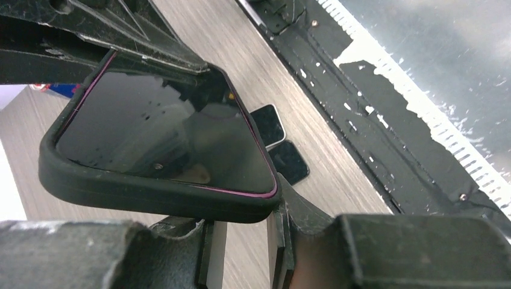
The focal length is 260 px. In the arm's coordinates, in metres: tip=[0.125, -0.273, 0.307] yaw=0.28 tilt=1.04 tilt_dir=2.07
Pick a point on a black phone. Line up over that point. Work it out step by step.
Black phone: pixel (153, 149)
Going straight down, the gripper lands at: (249, 177)
Offset right in the image ≈ -0.007 m
Offset up in the image ≈ 0.008 m
Image right, in the arm's axes = (cos(yaw), sin(yaw)) = (cos(0.28), sin(0.28)) = (0.961, 0.276)
Image up, in the arm's axes = (-sin(yaw), cos(yaw)) = (-0.276, 0.961)
Move = offset right · image right + offset up · image up = -0.007 · (0.961, 0.276) + 0.008 · (-0.276, 0.961) = (-0.009, 0.006) m
Target = tip + move = (0.125, -0.273) + (-0.009, 0.006) = (0.116, -0.267) m
Length of the move = √((-0.009)² + 0.006²) = 0.011 m
Already lined up (within 0.02 m)? 0.011 < 0.02, so yes
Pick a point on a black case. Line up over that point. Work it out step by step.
Black case: pixel (84, 186)
Going straight down, the gripper lands at: (249, 177)
Offset right in the image ≈ -0.009 m
Offset up in the image ≈ -0.004 m
Image right, in the arm's axes = (cos(yaw), sin(yaw)) = (cos(0.28), sin(0.28)) = (0.961, 0.276)
Image up, in the arm's axes = (-sin(yaw), cos(yaw)) = (-0.276, 0.961)
Move = offset right · image right + offset up · image up = -0.009 · (0.961, 0.276) + (-0.004) · (-0.276, 0.961) = (-0.008, -0.006) m
Target = tip + move = (0.125, -0.273) + (-0.008, -0.006) = (0.117, -0.279) m
Length of the move = √((-0.008)² + (-0.006)²) = 0.010 m
Already lined up (within 0.02 m)? 0.010 < 0.02, so yes
